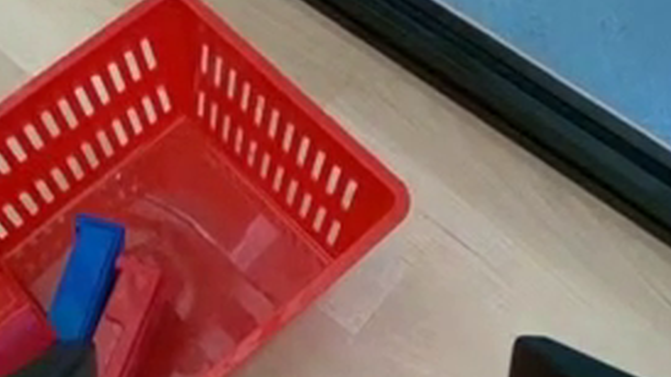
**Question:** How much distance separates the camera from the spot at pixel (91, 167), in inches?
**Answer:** ~11 inches

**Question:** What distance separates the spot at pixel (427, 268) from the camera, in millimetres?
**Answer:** ~289 millimetres

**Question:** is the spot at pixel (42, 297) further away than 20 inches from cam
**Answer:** No

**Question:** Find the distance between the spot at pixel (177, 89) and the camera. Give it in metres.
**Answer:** ~0.29 metres

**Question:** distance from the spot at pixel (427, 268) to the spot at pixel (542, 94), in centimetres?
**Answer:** ~8 centimetres

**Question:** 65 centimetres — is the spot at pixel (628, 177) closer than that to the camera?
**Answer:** Yes

